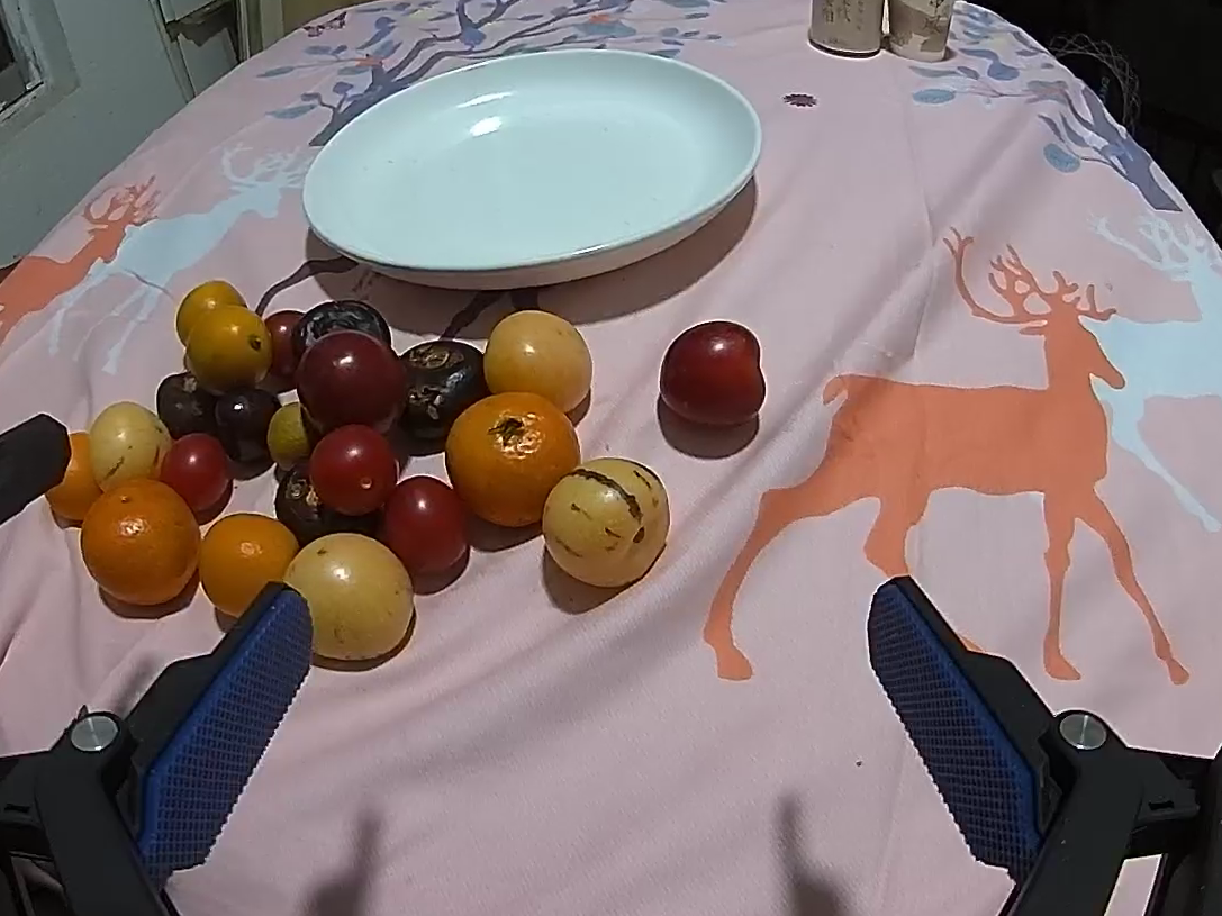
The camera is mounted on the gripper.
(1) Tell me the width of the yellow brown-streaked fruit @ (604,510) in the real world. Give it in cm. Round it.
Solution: 4 centimetres.
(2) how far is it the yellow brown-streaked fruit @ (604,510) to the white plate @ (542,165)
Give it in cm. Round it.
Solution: 26 centimetres.
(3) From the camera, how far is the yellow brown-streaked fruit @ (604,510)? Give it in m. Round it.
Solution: 0.19 metres.
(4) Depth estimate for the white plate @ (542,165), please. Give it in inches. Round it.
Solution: 16 inches.
